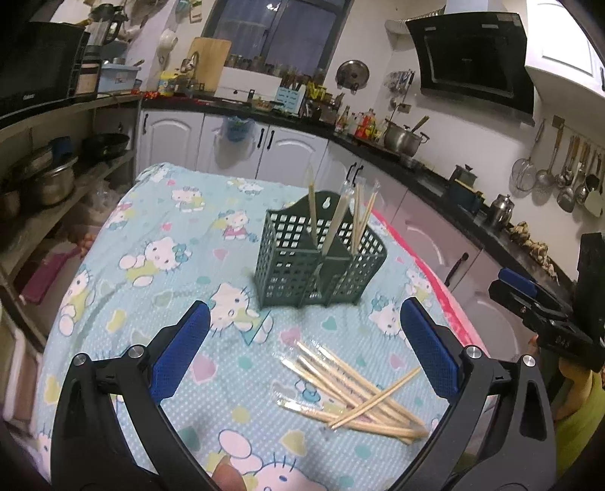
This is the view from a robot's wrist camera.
How far away from the viewer does the point at (235, 273) sit? In cm, please. Answer in a sentence. -> It's roughly 36.2 cm from the lens.
Range to the point at (313, 411)? In cm, please. Tell me briefly. -> Looks like 20.7 cm.
What distance separates the point at (254, 402) from the camera? In cm, please. Tell me briefly. -> 20.1 cm, roughly.
What distance separates the point at (166, 108) from the camera? In cm, please. Answer in a sentence. -> The point at (166, 108) sits about 103.7 cm away.
Between the point at (376, 385) and the point at (333, 151), which is further from where the shot was taken? Answer in a sentence. -> The point at (333, 151), it's more distant.
At what distance from the camera does the point at (191, 105) appear? In cm, please. Tell me briefly. -> Depth: 108.5 cm.
The point at (333, 151) and the point at (191, 105): distance? In cm, please. Tell me briefly. -> 92.2 cm
